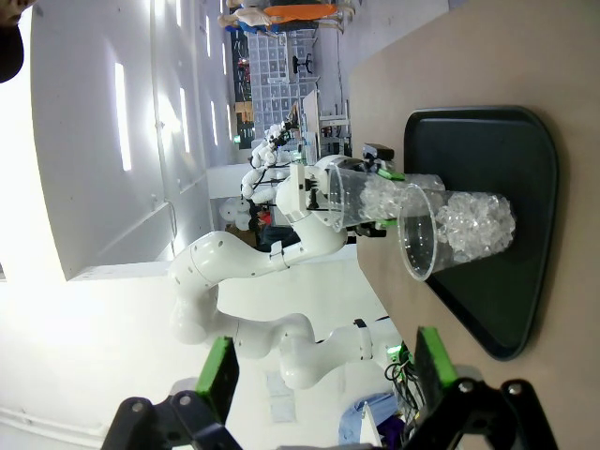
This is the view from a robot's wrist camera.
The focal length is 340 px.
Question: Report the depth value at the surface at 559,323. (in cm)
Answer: 23.0 centimetres

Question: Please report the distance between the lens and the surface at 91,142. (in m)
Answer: 2.181 metres

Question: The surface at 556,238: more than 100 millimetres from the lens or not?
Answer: Yes

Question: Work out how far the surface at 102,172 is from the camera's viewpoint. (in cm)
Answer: 236.0 centimetres

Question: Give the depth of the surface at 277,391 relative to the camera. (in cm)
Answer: 222.1 centimetres

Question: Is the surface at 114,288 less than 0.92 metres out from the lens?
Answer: No

